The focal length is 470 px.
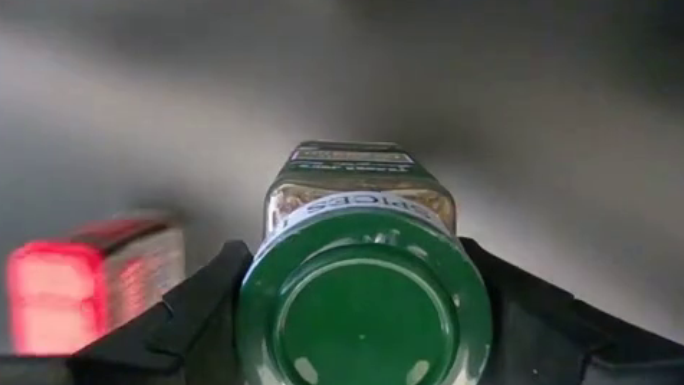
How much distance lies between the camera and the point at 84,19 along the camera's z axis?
268mm

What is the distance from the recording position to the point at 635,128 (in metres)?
0.236

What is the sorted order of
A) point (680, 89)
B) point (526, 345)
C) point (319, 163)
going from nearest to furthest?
1. point (526, 345)
2. point (319, 163)
3. point (680, 89)

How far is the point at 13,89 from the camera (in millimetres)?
283

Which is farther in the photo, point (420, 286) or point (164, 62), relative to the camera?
point (164, 62)

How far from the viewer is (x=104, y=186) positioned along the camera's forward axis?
0.284m

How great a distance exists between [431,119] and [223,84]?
4.66 inches

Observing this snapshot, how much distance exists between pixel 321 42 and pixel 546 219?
5.93 inches

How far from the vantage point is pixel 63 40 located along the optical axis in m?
0.273

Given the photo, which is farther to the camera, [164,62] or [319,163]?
[164,62]

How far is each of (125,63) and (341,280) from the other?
0.818 ft

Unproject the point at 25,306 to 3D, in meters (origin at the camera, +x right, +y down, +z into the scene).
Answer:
(-0.148, 0.053, 0.205)

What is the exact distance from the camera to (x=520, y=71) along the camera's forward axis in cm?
23.9

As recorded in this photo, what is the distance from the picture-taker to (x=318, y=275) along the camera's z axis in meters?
0.077

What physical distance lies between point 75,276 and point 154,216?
3.24 inches

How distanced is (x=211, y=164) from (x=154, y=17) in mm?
92

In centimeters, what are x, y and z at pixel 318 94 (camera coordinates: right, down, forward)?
(-1.4, -5.4, 25.5)

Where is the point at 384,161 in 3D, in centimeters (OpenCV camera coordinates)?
(1.1, -0.8, 12.4)

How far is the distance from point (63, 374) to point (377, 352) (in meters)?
0.055

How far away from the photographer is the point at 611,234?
0.246 m

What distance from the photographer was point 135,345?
5.8 cm

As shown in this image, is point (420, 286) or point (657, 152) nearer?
point (420, 286)

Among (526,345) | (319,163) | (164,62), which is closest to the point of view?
(526,345)
